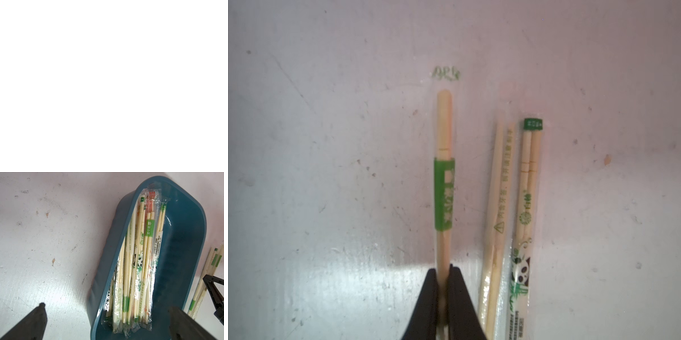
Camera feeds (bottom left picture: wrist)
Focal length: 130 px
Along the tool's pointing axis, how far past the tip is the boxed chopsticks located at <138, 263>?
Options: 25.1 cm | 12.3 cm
12.3 cm
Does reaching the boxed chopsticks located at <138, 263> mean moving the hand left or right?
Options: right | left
right
